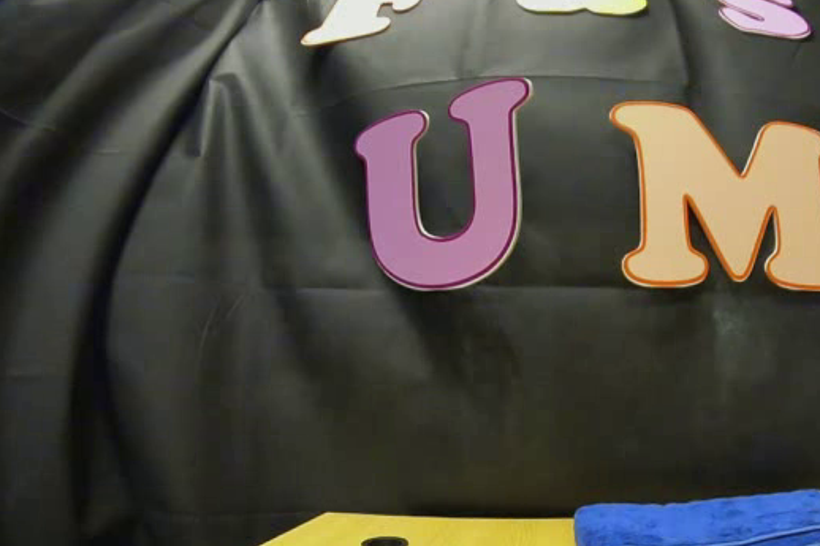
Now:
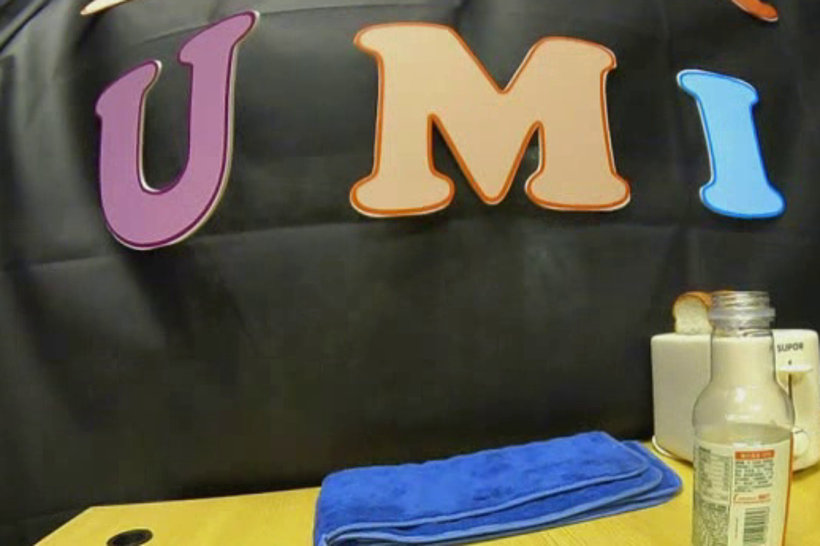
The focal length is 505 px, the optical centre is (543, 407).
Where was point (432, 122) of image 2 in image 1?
[687, 202]
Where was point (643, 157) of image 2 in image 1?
out of view
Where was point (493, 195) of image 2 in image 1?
[739, 273]
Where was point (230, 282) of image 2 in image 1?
[507, 330]
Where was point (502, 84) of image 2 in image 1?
[740, 168]
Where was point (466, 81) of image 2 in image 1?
[710, 164]
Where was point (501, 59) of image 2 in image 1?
[734, 142]
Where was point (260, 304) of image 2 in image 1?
[533, 352]
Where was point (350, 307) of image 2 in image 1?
[615, 363]
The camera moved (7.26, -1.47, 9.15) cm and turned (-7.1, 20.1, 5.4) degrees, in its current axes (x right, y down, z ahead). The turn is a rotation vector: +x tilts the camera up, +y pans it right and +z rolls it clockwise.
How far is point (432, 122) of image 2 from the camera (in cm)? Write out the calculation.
Same point in image 1: (687, 202)
Lens distortion: too large to triangulate
Depth by eye ≈ 48.8 cm
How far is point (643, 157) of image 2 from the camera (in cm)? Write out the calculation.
Same point in image 1: out of view, so can't triangulate
Depth by eye ≈ 57.7 cm
